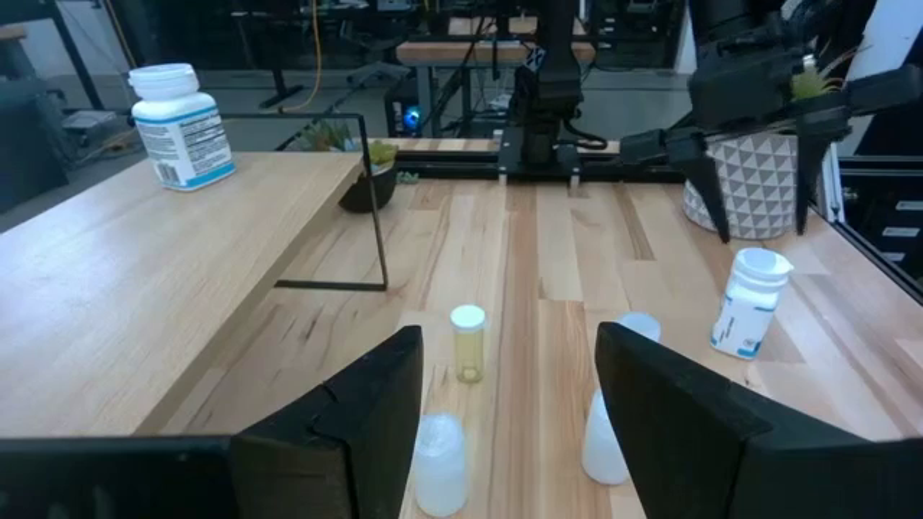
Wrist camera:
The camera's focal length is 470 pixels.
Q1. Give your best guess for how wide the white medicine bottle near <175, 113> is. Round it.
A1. 2 in

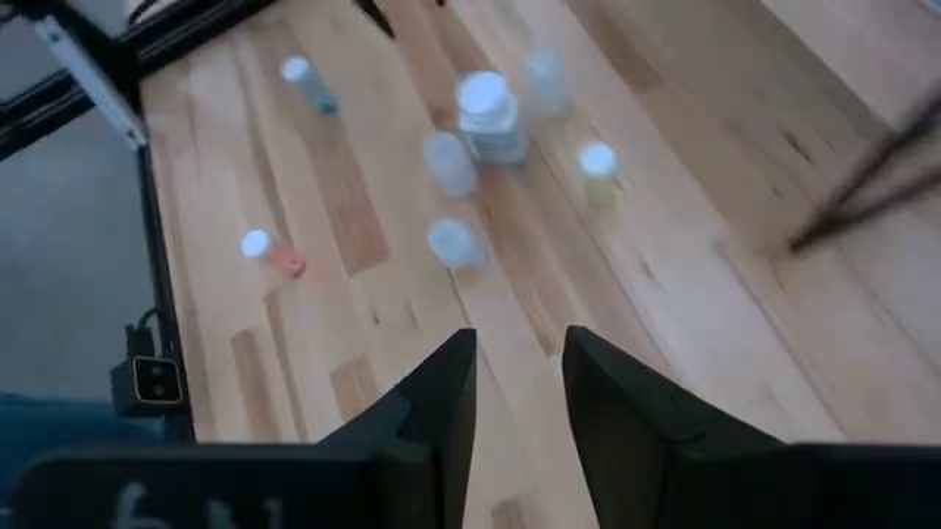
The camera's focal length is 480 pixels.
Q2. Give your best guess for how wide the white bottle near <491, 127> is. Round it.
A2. 2 in

